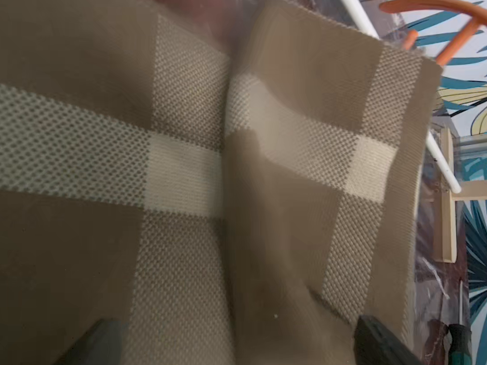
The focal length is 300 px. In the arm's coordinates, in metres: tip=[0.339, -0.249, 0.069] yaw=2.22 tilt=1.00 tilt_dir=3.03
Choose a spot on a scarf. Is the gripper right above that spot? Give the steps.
Scarf: pixel (39, 114)
Spot straight below the gripper: (160, 303)
Gap right in the picture ≈ -0.048 m
Gap up in the picture ≈ 0.065 m
Picture right, in the arm's axes = (cos(yaw), sin(yaw)) = (cos(2.22), sin(2.22)) = (-0.605, 0.797)
Picture up, in the arm's axes = (-sin(yaw), cos(yaw)) = (-0.797, -0.605)
Move = gap right × picture right + gap up × picture up = -0.048 × (-0.605, 0.797) + 0.065 × (-0.797, -0.605) = (-0.023, -0.078) m
New position = tip + move = (0.339, -0.249) + (-0.023, -0.078) = (0.316, -0.327) m
Distance to move = √((-0.023)² + (-0.078)²) = 0.081 m
Lined up (within 0.02 m)? 0.081 ≥ 0.02, so no
